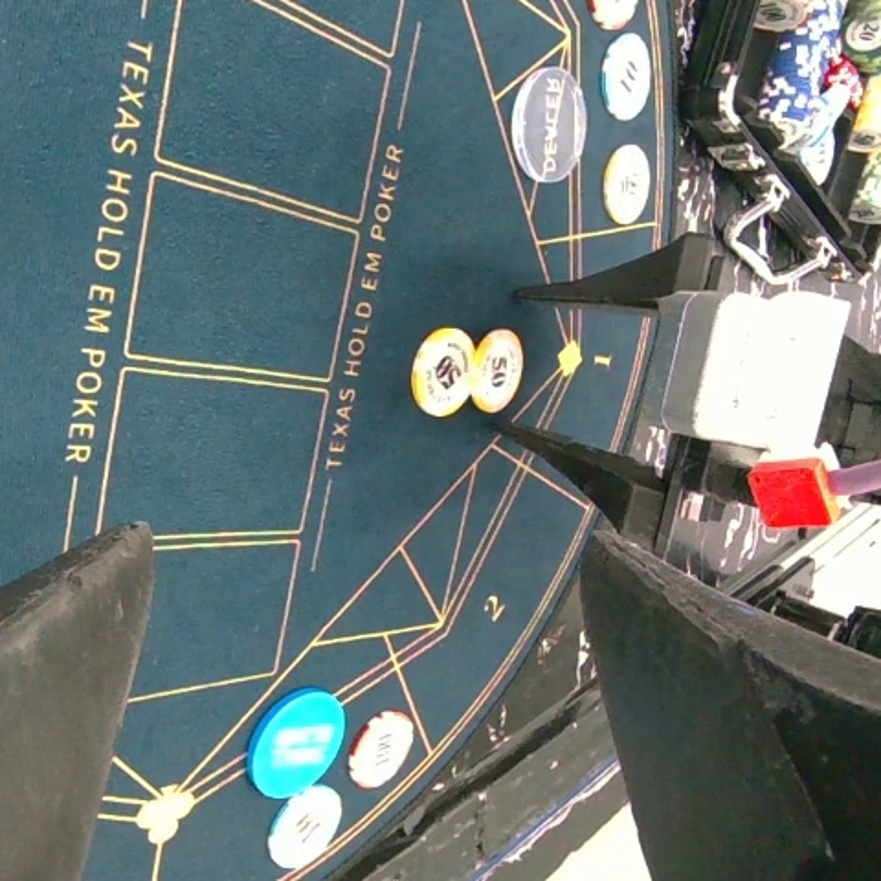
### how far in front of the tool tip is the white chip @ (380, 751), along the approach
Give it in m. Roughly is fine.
About 0.05 m.

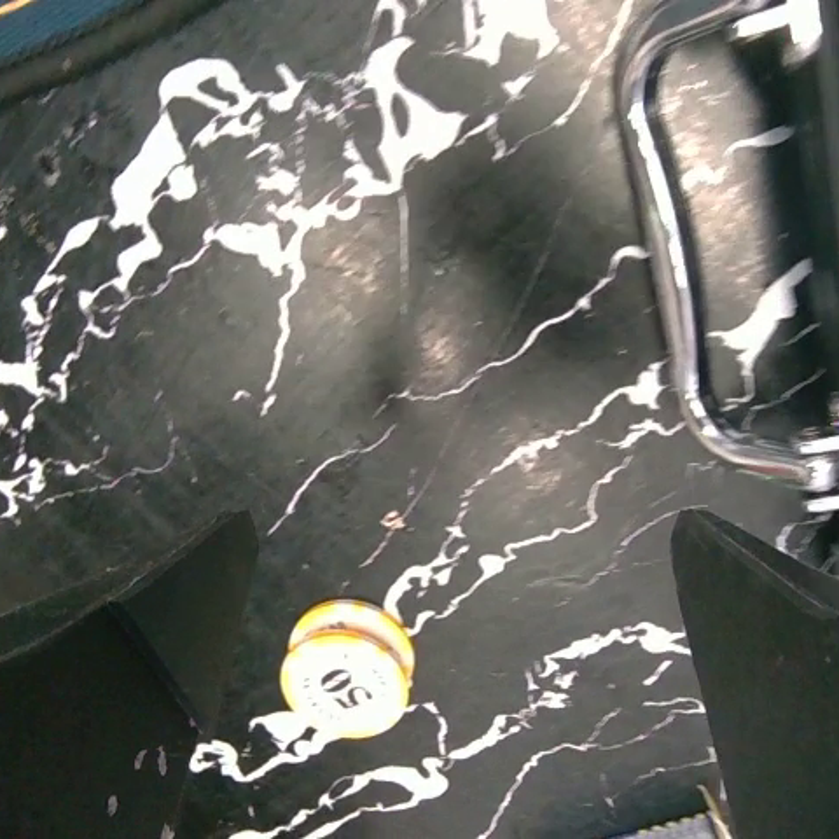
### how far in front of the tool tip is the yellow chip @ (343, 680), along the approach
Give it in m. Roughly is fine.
About 0.01 m.

